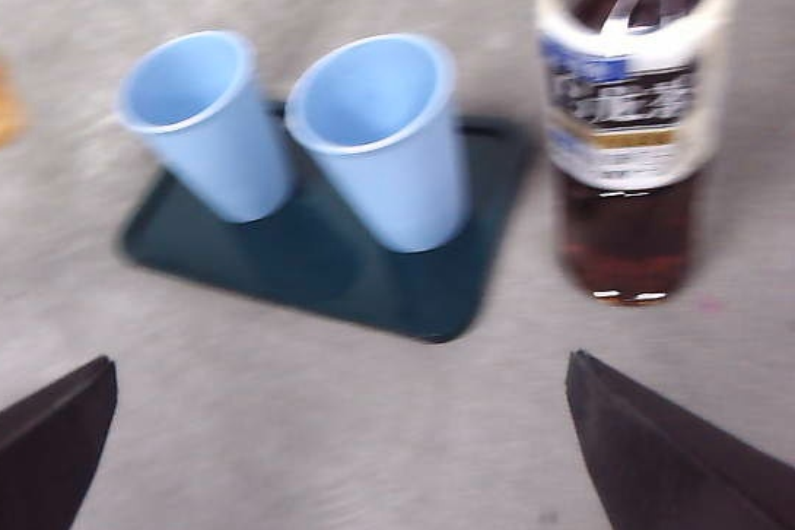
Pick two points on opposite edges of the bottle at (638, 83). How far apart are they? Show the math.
True span ≈ 6.2 cm
Edges: (547, 74), (721, 93)
Span in the image = √((721 - 547)² + (93 - 74)²) = 175 px
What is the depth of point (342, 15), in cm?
56.4
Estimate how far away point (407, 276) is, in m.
0.385
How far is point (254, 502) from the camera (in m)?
0.338
